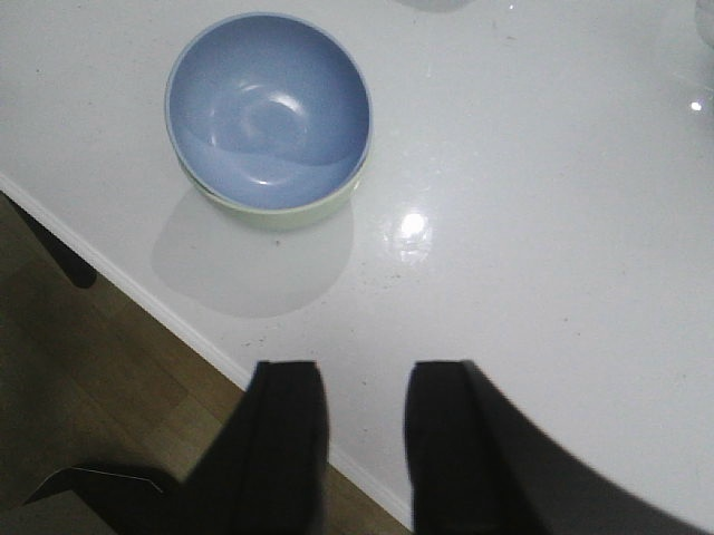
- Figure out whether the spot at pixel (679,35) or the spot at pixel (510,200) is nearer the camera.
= spot at pixel (510,200)
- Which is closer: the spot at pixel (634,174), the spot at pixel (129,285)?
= spot at pixel (129,285)
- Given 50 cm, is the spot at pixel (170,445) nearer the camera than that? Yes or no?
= No.
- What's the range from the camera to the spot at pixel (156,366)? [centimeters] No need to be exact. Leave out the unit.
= 110
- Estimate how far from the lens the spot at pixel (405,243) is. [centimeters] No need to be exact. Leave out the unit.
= 41
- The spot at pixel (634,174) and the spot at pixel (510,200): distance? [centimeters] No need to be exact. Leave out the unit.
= 11
